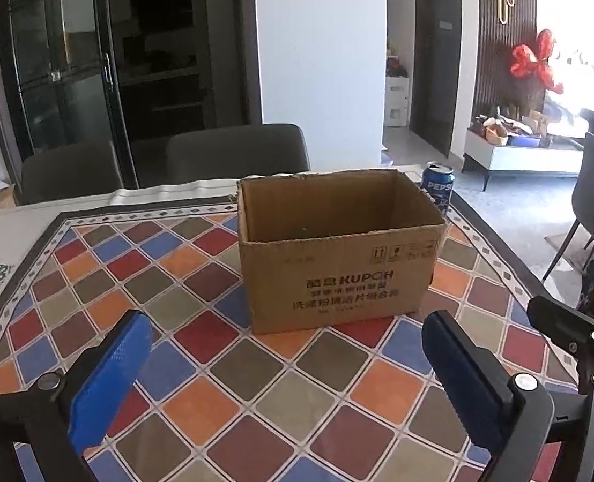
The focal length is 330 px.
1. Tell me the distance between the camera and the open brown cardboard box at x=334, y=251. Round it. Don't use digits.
Thirty-four centimetres
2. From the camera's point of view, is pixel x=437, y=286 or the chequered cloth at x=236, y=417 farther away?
Pixel x=437, y=286
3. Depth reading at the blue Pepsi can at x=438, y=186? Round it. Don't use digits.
Fifty-five centimetres
